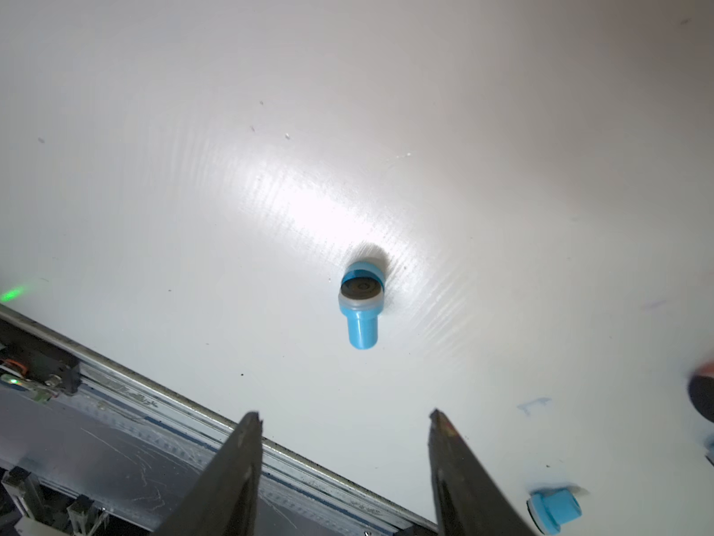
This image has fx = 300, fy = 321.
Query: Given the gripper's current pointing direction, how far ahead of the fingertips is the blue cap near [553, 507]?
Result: around 8.0 cm
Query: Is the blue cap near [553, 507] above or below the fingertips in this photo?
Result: below
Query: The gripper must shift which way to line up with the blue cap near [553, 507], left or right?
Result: right
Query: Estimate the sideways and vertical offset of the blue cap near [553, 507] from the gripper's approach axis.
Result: 17.6 cm right / 19.8 cm down
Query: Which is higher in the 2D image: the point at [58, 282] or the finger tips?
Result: the point at [58, 282]
